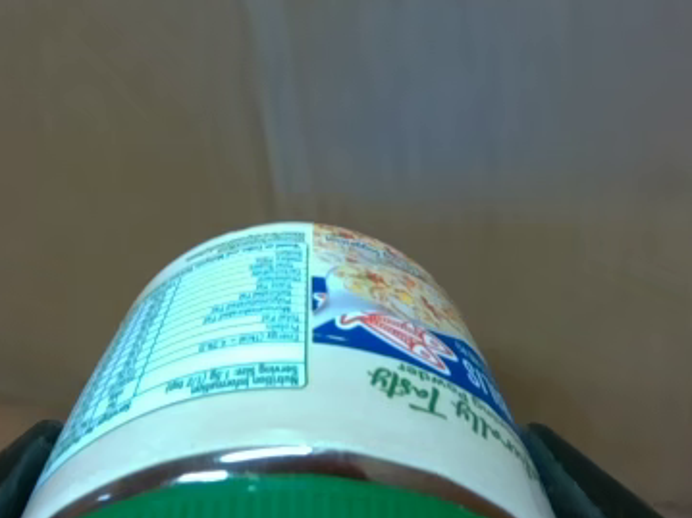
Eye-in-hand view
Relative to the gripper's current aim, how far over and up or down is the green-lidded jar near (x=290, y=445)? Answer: In the wrist camera view, aligning the jaws with the green-lidded jar near (x=290, y=445) takes a move of 0.002 m to the left and 0.024 m up.
